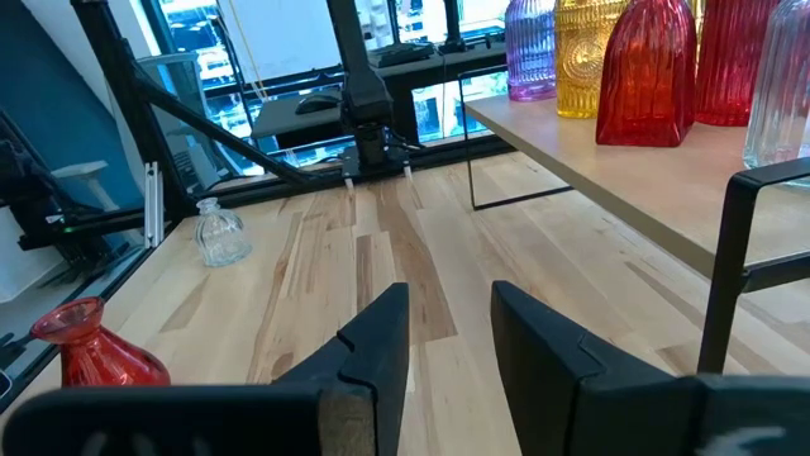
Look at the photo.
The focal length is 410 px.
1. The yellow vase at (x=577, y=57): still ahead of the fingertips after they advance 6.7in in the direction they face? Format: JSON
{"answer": true}
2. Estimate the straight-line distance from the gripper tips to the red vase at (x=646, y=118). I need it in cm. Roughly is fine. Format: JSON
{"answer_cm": 22}
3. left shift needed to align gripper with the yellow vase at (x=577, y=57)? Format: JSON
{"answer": false}
